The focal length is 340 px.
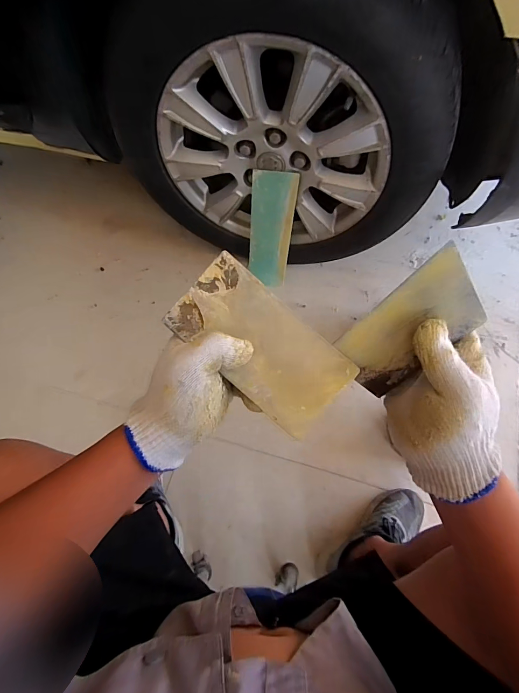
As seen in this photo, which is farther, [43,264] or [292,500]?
[43,264]

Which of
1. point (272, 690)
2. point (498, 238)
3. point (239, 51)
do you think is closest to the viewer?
point (272, 690)

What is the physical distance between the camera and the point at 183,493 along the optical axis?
0.787 metres

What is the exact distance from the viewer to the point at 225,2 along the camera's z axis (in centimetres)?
46.2

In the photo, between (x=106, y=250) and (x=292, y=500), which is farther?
(x=106, y=250)

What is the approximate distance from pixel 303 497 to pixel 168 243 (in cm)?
79.9

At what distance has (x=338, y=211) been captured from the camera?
2.667 feet

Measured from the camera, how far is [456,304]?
27.7cm

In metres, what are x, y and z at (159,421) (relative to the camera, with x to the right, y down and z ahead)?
(-0.082, 0.061, 0.281)

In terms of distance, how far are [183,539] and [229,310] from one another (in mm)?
656

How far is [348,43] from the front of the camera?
48.7cm

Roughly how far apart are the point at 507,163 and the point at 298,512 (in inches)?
31.34

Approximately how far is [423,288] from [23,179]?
50.01 inches

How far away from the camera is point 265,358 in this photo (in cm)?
30.5

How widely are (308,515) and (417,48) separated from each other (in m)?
0.877

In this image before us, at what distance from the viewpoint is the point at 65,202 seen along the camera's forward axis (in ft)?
3.466

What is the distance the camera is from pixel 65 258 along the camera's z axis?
3.277 feet

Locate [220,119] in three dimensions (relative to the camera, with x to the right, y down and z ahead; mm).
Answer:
(-73, -424, 643)

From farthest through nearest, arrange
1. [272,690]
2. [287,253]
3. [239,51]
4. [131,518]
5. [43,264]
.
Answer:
[43,264] → [287,253] → [239,51] → [131,518] → [272,690]

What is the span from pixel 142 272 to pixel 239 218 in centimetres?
33.3

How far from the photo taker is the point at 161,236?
1.049 meters

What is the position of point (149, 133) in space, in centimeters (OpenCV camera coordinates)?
(-22.2, -42.9, 69.5)

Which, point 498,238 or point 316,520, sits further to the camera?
point 498,238
